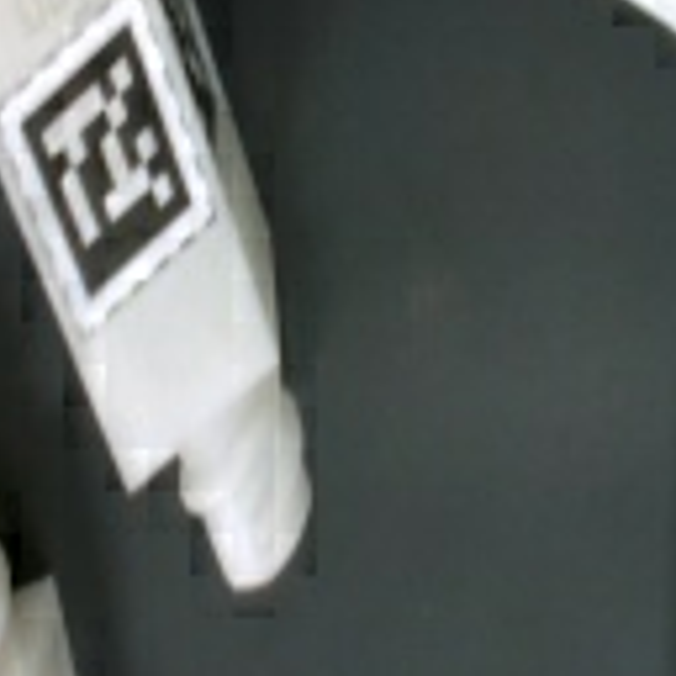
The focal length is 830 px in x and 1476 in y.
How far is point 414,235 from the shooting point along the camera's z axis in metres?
0.172

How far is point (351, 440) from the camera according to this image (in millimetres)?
184

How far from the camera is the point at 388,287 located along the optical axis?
0.574ft

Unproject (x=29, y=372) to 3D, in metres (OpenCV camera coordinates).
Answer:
(-0.064, 0.004, 0.170)

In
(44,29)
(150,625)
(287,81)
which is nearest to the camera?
(44,29)

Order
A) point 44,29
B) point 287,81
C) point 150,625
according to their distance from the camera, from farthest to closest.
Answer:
1. point 150,625
2. point 287,81
3. point 44,29

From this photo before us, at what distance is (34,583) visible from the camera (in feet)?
0.600

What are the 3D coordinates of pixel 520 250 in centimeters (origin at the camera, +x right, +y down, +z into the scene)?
(3.8, -1.0, 17.6)

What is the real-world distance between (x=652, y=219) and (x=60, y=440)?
0.416ft

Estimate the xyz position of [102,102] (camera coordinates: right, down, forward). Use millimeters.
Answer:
(-37, -21, 127)

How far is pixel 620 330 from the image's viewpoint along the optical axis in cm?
18.5

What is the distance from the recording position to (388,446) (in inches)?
7.29

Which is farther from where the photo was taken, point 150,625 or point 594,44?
point 150,625

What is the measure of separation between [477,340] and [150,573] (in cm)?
7.8

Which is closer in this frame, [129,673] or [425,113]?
[425,113]

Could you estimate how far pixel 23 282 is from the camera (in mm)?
164

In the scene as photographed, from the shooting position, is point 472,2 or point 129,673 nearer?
point 472,2

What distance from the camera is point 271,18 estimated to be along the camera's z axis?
6.17 inches

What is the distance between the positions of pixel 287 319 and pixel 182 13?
0.047 meters

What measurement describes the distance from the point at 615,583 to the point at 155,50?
0.133 metres

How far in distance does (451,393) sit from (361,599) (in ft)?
0.115

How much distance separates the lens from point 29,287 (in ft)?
0.540

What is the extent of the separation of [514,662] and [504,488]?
2.8 centimetres
